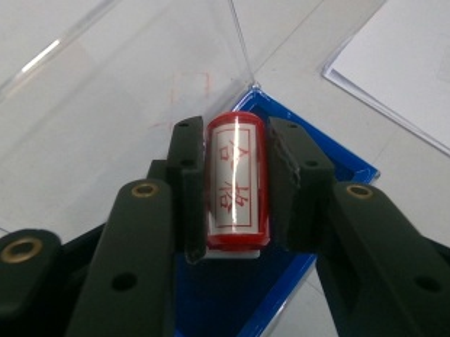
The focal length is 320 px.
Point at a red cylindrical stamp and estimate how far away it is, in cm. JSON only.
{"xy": [235, 180], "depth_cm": 10.4}
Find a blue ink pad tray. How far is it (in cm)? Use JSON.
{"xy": [232, 305], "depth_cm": 14.7}
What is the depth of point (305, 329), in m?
0.16
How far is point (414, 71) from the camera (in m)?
0.20
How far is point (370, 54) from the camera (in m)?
0.20
